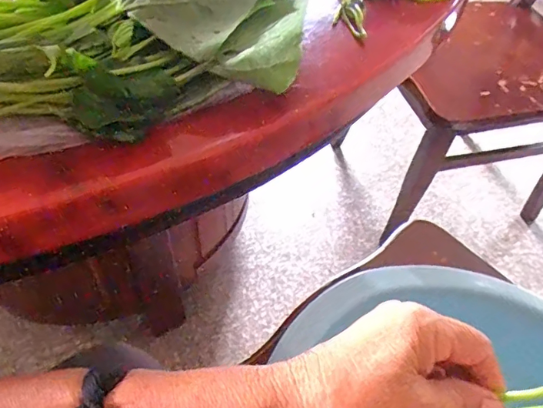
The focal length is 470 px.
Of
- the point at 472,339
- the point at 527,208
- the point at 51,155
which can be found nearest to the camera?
the point at 472,339

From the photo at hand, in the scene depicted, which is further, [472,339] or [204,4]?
[204,4]

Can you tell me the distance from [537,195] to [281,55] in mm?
1113

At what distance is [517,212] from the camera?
1.251 meters

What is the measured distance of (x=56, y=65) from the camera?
0.254 meters

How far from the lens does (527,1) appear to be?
113.3 cm

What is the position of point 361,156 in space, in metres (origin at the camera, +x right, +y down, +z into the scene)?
(0.259, -0.139, 1.368)

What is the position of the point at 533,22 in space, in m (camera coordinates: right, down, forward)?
(0.608, -0.422, 1.101)

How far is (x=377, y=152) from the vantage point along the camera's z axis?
4.519 ft

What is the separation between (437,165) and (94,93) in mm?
810

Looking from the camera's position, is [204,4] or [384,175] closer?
[204,4]

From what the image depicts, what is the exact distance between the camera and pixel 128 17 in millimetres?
288

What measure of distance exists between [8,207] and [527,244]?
1211 mm

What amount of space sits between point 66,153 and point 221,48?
0.381 ft

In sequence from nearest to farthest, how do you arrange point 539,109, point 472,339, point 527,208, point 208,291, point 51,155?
point 472,339 < point 51,155 < point 539,109 < point 208,291 < point 527,208

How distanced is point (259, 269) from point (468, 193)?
0.625 meters

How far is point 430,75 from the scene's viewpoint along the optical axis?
91.2cm

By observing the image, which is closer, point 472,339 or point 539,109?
point 472,339

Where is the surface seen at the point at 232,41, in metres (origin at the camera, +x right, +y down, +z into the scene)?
(-0.025, -0.104, 0.295)

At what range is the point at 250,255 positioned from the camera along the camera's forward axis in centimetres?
114.3

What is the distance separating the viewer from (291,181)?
1.276m

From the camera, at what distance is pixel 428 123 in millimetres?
911

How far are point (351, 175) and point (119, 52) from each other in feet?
3.585
